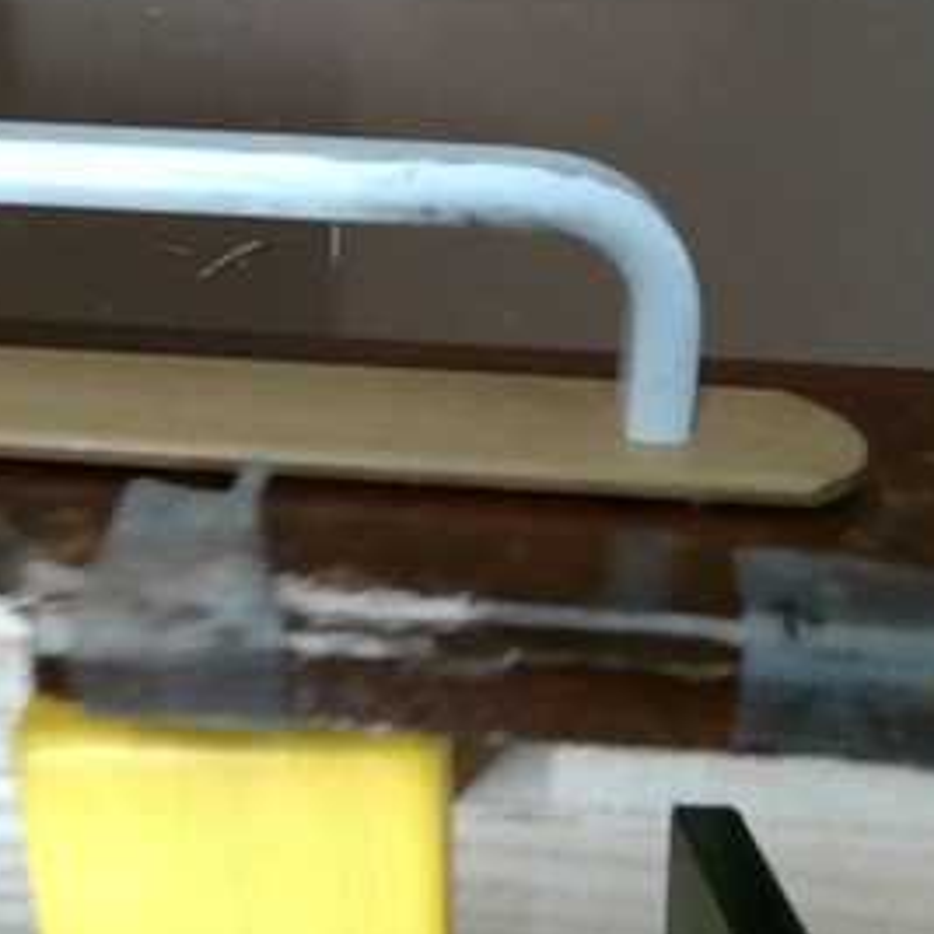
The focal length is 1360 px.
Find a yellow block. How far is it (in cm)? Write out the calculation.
Position in the image: (243, 883)
Opposite edges: (32, 877), (448, 890)
Size in the image = √((448 - 32)² + (890 - 877)²) = 416 px
Physical size ≈ 4.7 cm
Depth = focal length × physical size / size in the image = 1360 × 4.7 / 416 = 15.4 cm
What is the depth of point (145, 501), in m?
0.14
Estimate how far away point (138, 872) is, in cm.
15.1
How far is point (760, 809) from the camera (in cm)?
20.2
